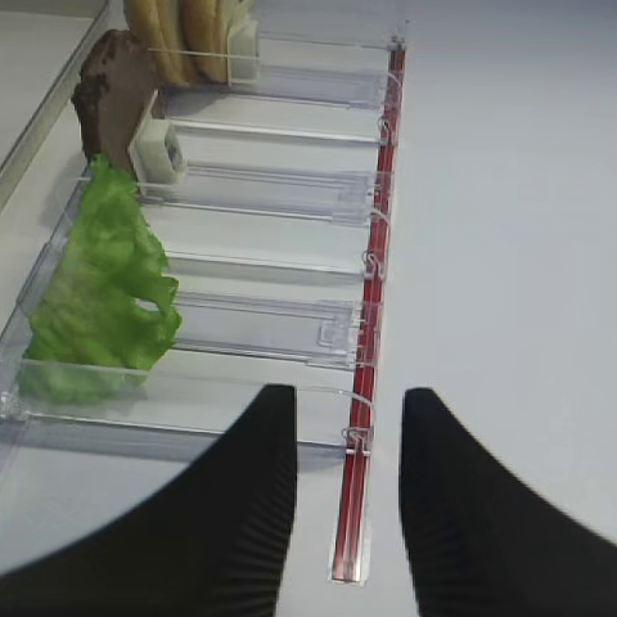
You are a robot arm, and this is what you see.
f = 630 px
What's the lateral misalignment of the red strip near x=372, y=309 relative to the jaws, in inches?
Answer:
0.4 in to the right
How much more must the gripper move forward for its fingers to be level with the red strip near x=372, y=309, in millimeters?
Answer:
About 213 mm
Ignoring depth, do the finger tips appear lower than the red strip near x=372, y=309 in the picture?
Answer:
Yes
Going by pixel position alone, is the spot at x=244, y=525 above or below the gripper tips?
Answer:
Below
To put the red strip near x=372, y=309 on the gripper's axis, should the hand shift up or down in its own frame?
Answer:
Down
